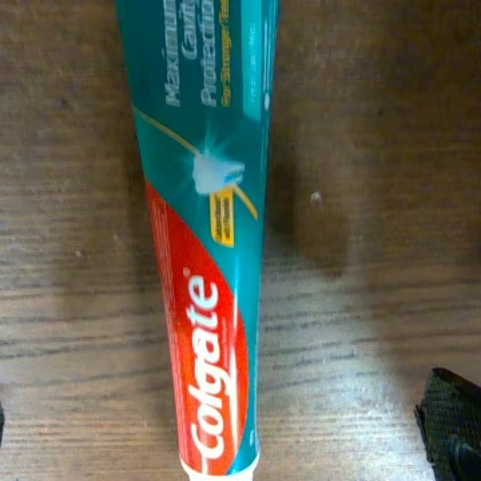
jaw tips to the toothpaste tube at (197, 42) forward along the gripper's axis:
0.5in
